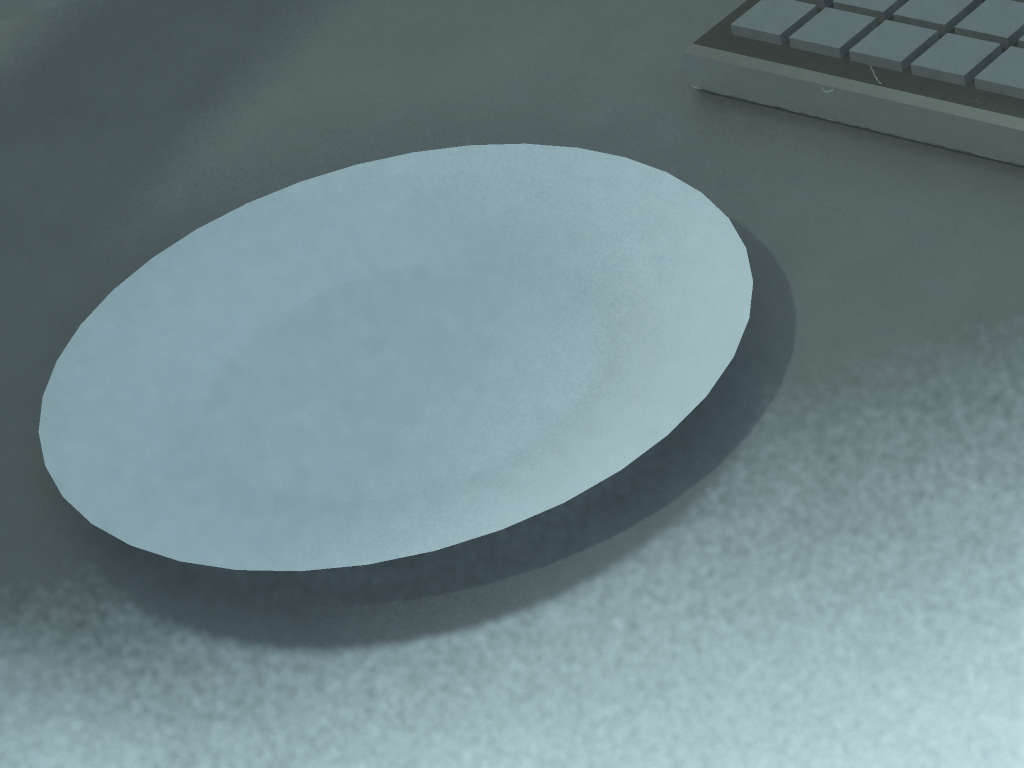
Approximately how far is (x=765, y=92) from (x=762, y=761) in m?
0.249

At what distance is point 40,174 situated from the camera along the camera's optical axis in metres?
0.914

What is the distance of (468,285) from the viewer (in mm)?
813

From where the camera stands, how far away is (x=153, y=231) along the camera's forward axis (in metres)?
0.876

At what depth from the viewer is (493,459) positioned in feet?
2.465

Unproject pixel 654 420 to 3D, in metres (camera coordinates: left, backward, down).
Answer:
(-0.031, -0.734, 0.008)

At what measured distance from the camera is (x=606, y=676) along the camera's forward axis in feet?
2.254

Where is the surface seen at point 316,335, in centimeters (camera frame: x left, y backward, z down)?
(4.7, -80.9, -1.2)

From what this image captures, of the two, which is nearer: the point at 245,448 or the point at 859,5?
the point at 245,448

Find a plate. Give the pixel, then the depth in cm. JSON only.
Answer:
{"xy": [395, 357], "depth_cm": 79.4}

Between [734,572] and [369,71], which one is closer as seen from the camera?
[734,572]

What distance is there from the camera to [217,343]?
812mm

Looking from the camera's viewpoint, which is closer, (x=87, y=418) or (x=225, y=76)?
(x=87, y=418)

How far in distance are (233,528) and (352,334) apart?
3.33 inches

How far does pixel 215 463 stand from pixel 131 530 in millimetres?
38

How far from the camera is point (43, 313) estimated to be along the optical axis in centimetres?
85.3

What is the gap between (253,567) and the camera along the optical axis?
28.34 inches

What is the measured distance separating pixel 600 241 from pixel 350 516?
0.111 meters
